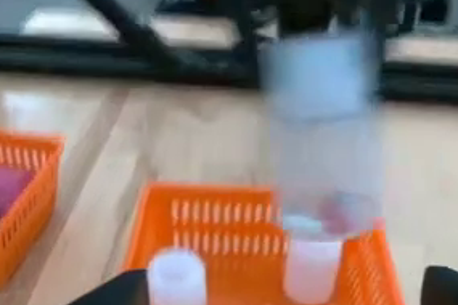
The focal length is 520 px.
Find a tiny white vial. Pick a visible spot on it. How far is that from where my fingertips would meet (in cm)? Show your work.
Where the fingertips would meet: pixel (283, 292), depth ≈ 10.9 cm
Tiny white vial: pixel (315, 256), depth ≈ 30.7 cm
Ahead = object depth − fingertip depth = 30.7 − 10.9 = 19.8 cm
Right of the fingertips ≈ 3.8 cm
Down from the fingertips ≈ 1.2 cm
Straight-line distance = √(ahead² + right² + down²) = √(19.8² + 3.8² + 1.2²) = 20.2 cm
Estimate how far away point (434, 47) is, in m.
0.632
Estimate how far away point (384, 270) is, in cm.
28.9
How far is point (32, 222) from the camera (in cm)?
36.2
